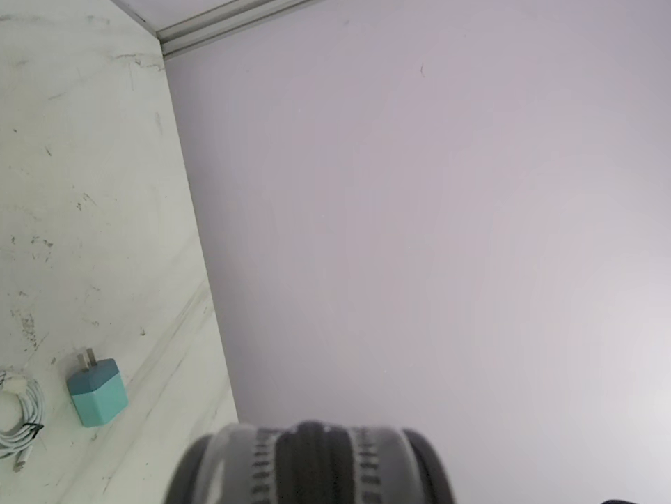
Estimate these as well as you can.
Tell me the actual length of the teal plug at (97,390). [cm] No need to be exact.
=> A ruler laid along the teal plug at (97,390) would read about 6 centimetres.
Checking: how far is the teal plug at (97,390) from my camera right now? [cm] No need to be exact.
=> The teal plug at (97,390) sits 42 centimetres from the camera.
